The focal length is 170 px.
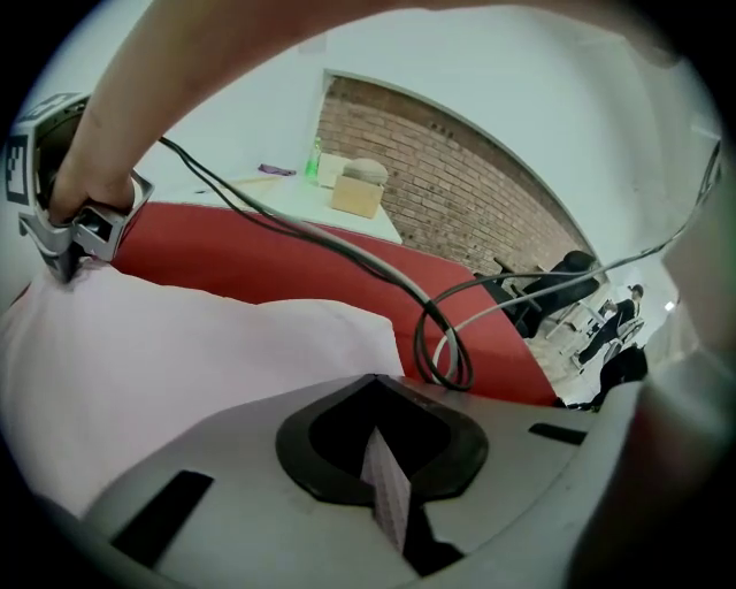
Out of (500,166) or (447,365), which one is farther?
(500,166)

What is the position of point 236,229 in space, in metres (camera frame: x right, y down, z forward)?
(-0.209, -0.094, 0.218)

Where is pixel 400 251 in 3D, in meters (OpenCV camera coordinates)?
(0.052, -0.074, 0.318)

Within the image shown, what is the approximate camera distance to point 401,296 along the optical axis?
21.0cm

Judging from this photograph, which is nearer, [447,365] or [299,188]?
[447,365]

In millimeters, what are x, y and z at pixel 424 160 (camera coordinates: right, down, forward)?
(356, -890, 998)

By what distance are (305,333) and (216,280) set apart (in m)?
0.115

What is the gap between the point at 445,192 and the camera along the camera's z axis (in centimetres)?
113.9

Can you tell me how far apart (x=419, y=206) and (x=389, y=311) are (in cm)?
124.6

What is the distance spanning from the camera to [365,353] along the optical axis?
126 millimetres

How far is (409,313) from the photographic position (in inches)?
7.39

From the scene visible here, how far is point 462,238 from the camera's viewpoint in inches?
54.11

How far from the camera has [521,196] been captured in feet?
3.736

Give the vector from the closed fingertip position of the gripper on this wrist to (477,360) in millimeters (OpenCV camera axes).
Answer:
(98, 18, 43)

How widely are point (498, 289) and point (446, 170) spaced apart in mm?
978

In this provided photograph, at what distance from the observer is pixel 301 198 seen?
418mm

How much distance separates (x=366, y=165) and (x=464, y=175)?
110.0cm

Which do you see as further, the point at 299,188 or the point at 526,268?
the point at 526,268

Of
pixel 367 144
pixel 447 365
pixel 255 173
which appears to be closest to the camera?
pixel 447 365

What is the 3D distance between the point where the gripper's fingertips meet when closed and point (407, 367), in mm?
39

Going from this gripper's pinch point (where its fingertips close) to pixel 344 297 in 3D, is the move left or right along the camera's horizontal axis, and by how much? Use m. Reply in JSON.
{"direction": "left", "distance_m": 0.038}

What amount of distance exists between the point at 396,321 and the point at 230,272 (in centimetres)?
18.2

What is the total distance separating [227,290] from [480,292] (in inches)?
14.95

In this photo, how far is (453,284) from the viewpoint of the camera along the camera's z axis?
0.284m

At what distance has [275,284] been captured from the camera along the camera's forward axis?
162mm

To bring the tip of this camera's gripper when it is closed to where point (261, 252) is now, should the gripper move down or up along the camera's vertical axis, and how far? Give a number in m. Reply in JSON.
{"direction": "up", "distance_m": 0.102}

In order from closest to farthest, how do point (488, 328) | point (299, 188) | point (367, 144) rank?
point (488, 328), point (299, 188), point (367, 144)
